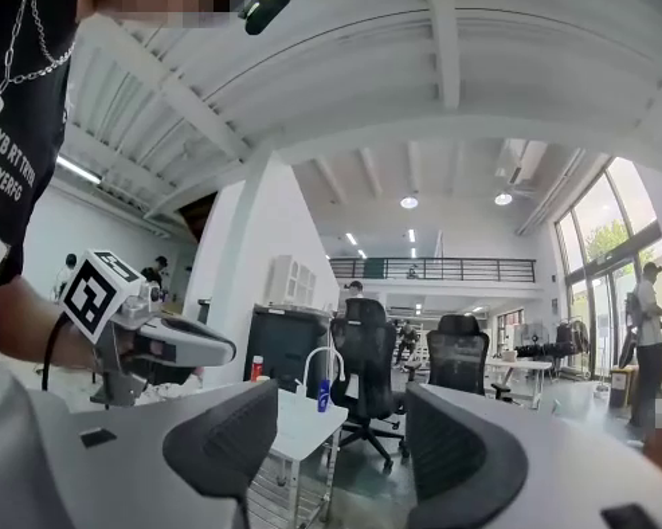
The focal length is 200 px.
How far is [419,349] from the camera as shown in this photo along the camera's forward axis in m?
5.607

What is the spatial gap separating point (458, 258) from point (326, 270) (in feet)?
14.567

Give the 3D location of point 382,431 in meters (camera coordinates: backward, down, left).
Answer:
(-1.280, 1.330, -0.405)

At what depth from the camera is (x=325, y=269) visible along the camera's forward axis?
480.8 centimetres

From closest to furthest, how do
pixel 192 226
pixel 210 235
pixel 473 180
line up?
pixel 210 235 < pixel 192 226 < pixel 473 180

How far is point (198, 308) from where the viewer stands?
189.2 centimetres

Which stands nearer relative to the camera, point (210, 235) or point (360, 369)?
point (360, 369)

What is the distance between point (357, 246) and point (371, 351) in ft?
21.032

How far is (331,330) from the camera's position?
147.6cm

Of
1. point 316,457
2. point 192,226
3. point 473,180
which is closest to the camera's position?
point 316,457

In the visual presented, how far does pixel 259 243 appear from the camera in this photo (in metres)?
1.575

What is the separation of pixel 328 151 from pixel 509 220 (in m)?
7.404

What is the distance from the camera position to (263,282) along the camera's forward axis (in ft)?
9.282

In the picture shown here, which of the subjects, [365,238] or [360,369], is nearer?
[360,369]

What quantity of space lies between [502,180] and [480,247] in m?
2.293

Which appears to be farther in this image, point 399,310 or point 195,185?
point 399,310

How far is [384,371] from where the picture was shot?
3.815ft

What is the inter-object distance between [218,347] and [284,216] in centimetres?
328.3

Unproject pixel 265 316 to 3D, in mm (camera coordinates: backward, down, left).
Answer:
(-1476, 390, 506)

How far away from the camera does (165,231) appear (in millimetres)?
3516

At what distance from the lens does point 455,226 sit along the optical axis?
6.421 metres

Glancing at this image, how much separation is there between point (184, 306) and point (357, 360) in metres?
1.814

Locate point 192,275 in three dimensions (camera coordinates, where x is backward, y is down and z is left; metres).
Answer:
(-1.924, 0.098, 1.470)
